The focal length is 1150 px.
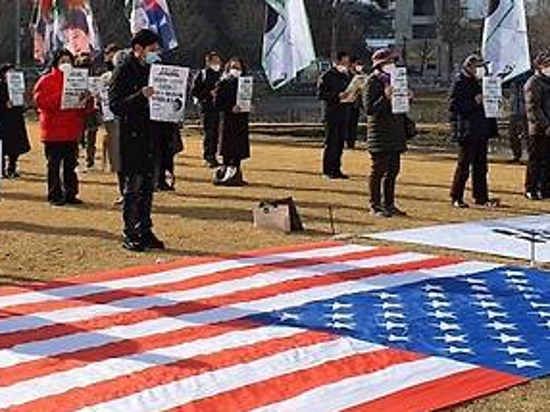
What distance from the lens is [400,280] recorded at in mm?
9634

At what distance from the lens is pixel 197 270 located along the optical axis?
10030 mm

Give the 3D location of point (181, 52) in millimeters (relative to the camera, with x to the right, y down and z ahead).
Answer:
(-5504, -9028, 67492)

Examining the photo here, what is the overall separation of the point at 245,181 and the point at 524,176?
187 inches

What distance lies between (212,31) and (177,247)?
6636 cm

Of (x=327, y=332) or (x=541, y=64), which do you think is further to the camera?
(x=541, y=64)

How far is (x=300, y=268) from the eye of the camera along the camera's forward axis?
10099 millimetres

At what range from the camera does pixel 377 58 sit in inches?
544

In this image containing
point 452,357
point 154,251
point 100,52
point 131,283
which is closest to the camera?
point 452,357

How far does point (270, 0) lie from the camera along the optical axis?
20.6 meters

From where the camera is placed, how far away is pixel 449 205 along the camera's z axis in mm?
15032

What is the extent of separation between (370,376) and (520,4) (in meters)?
12.8

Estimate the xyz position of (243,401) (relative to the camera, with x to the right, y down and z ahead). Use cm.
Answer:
(-17, 103, 620)

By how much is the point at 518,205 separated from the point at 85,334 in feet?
28.8

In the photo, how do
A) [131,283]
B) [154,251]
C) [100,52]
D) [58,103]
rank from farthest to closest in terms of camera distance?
[100,52], [58,103], [154,251], [131,283]

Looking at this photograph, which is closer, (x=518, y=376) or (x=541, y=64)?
(x=518, y=376)

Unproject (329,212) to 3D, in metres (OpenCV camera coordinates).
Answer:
(0.65, 0.08, 13.91)

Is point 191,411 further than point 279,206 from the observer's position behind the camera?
No

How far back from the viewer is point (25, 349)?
7.18 m

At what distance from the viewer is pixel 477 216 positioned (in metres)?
14.0

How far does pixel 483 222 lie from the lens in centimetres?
1329

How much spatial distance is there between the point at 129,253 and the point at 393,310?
3.43 meters

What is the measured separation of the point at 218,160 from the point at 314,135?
10.4 meters
